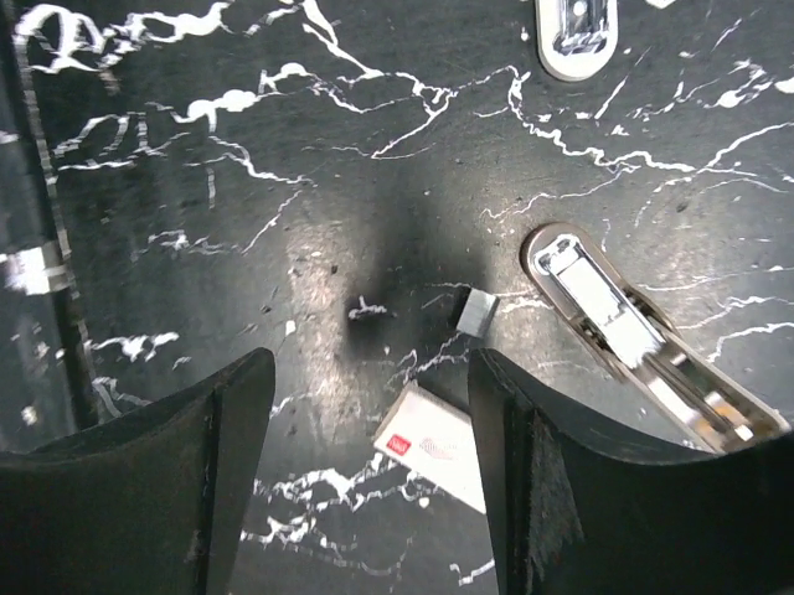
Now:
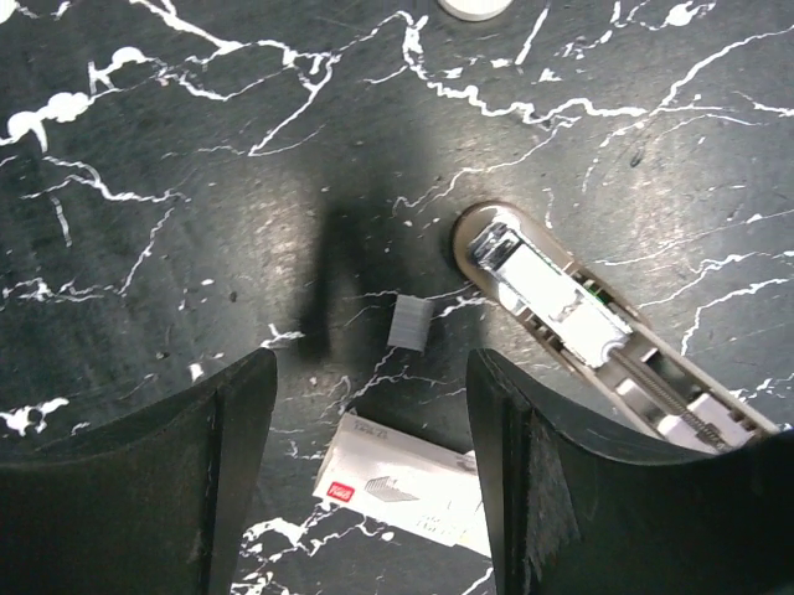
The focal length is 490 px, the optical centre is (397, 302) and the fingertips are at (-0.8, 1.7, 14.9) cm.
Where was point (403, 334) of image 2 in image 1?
[470, 322]
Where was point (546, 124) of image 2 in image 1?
[612, 168]
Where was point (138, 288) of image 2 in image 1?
[258, 250]
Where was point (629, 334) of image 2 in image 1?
[663, 343]
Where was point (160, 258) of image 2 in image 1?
[282, 228]
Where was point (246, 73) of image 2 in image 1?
[381, 95]
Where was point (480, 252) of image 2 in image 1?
[545, 262]
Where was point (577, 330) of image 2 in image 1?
[619, 334]
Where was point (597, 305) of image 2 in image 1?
[638, 315]
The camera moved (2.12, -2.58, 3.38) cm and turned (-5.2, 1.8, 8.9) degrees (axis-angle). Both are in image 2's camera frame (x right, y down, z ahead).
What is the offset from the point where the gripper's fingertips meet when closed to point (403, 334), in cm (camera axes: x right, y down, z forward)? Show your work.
In image 1: (470, 322)
Lens distortion: small
With the camera's turn undone = (470, 322) rotated by (5.2, -1.8, -8.9) degrees = (453, 267)
Parallax in y = 267 - 334 = -67 px
Pixels from centre = 267 - 302 = -35 px
Depth = (focal length · move down - pixels from centre · move ahead) / parallax = (490 · (-2.58) - (-35) · 3.38) / (-67) = (-1264.2 - (-118.3)) / (-67) = -1145.9 / (-67) = 17.1 cm
Right of the camera = (x - centre x) · depth / focal length = (403 - 397) · 17.1 / 490 = 0.2 cm
Down from the camera = (y - centre y) · depth / focal length = (334 - 302) · 17.1 / 490 = 1.1 cm
From the fingertips = (right, down, depth) - fingertips = (0.2, 1.1, 17.1) - (-0.8, 1.7, 14.9) = (1.0, -0.6, 2.2) cm
Between the fingers? no
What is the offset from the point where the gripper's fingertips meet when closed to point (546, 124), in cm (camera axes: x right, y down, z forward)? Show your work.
In image 1: (612, 168)
Lens distortion: small
With the camera's turn undone = (612, 168) rotated by (5.2, -1.8, -8.9) degrees = (573, 90)
Parallax in y = 90 - 124 = -34 px
Pixels from centre = 90 - 302 = -212 px
Depth = (focal length · move down - pixels from centre · move ahead) / parallax = (490 · (-2.58) - (-212) · 3.38) / (-34) = (-1264.2 - (-716.56)) / (-34) = -547.64 / (-34) = 16.1 cm
Right of the camera = (x - centre x) · depth / focal length = (546 - 397) · 16.1 / 490 = 4.9 cm
Down from the camera = (y - centre y) · depth / focal length = (124 - 302) · 16.1 / 490 = -5.8 cm
From the fingertips = (right, down, depth) - fingertips = (4.9, -5.8, 16.1) - (-0.8, 1.7, 14.9) = (5.7, -7.5, 1.2) cm
Between the fingers? no
